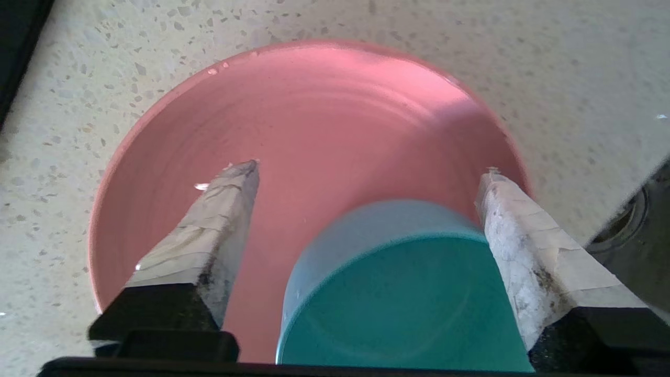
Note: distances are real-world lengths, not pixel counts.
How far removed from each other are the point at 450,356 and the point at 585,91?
0.522ft

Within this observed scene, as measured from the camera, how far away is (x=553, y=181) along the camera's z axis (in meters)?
0.190

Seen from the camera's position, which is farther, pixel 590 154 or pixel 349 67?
pixel 590 154

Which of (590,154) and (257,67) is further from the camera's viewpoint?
(590,154)

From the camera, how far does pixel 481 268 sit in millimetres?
179

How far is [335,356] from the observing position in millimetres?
180

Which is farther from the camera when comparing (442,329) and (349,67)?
(442,329)

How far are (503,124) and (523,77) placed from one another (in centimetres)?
2.4

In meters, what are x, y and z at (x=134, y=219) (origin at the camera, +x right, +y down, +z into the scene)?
(-0.088, 0.012, 0.147)

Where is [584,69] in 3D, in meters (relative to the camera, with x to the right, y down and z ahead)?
(0.128, -0.063, 0.174)

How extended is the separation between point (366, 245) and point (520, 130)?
0.114 metres

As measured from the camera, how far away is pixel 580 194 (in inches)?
7.68

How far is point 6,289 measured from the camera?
0.172 m

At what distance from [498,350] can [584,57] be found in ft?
0.509

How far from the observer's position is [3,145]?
0.151 m

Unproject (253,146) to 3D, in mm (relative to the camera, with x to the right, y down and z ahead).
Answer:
(-38, -21, 157)

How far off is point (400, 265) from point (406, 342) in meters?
0.047

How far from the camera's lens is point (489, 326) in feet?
0.583

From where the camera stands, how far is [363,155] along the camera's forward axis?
16.8 cm

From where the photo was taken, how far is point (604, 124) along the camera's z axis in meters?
0.184

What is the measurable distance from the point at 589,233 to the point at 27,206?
305 mm
